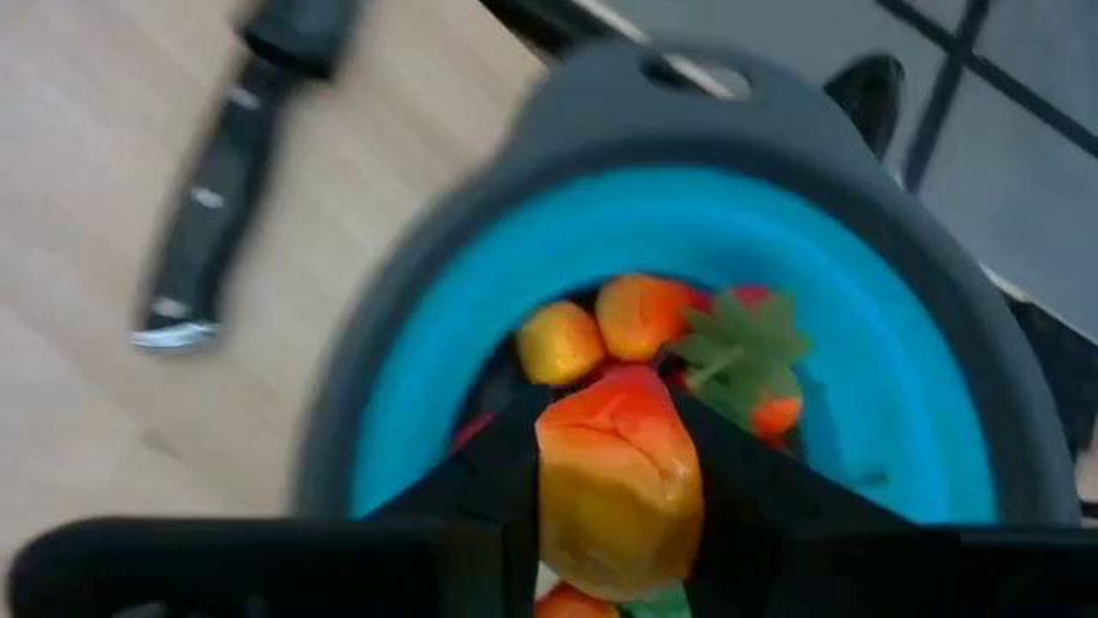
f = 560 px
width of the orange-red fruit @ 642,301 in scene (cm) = 3.1
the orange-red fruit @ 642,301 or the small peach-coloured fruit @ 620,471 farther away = orange-red fruit
